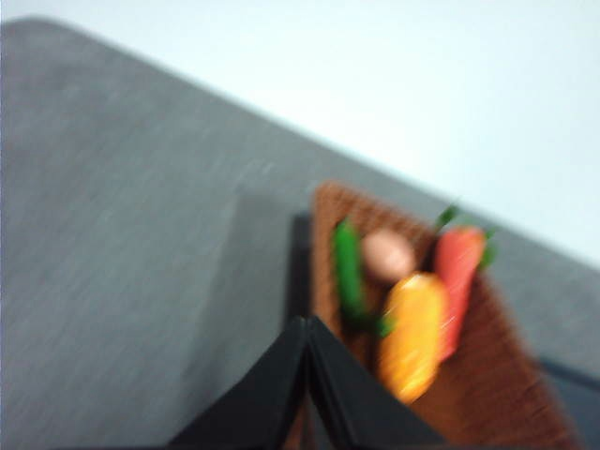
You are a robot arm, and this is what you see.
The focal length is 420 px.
Input: What's the distance from my viewpoint to point (453, 307) in centimetres? Leave out the unit.
Output: 40
Input: What's the distance from my viewpoint to point (382, 300) in centimetres? Leave out the unit.
Output: 41
Input: What's the distance from my viewpoint to point (570, 129) in centimetres? Leave out the unit.
Output: 76
Input: What's the distance from my viewpoint to point (129, 386) in centimetres? Leave out the unit.
Output: 24
Input: What's the distance from my viewpoint to point (423, 270) in centimetres? Leave out the unit.
Output: 47
Input: What's the distance from my viewpoint to point (42, 286) in centimetres? Leave out the unit.
Output: 27
